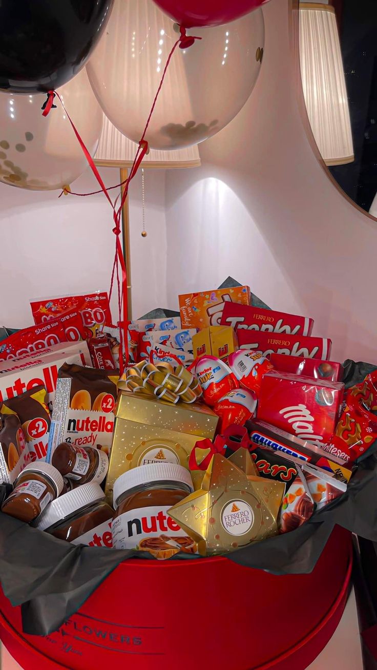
Along whichever side is longest, how long is the ferrero rocher gold box at (155,432)? Roughly is fine. -> 132 mm
Let me know the depth of the ferrero rocher gold box at (155,432). Roughly is fine. -> 805 mm
Tell me how far into the scene the lamp stand sits, measured from the camera. Roughly is fine. -> 1436 mm
